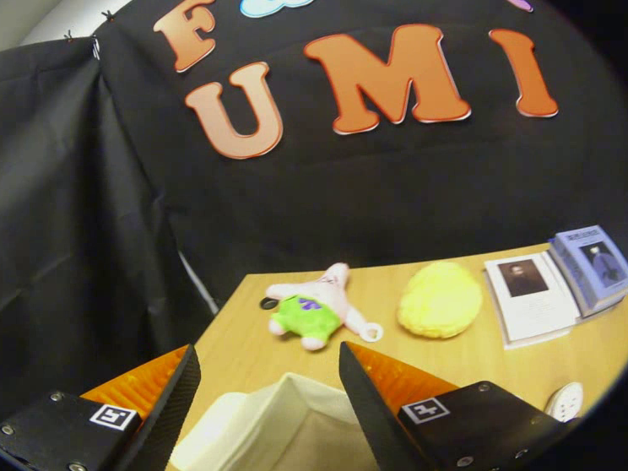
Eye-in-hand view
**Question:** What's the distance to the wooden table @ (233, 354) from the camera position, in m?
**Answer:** Approx. 0.568 meters.

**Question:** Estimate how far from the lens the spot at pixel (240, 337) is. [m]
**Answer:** Approx. 0.626 meters.

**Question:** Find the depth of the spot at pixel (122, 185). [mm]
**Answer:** Approx. 774 millimeters.

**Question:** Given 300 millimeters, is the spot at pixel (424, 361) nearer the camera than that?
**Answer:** Nope.

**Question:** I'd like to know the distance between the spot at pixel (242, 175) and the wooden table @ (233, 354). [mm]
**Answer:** Approx. 585 millimeters.

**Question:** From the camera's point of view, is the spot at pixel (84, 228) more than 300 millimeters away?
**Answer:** Yep.

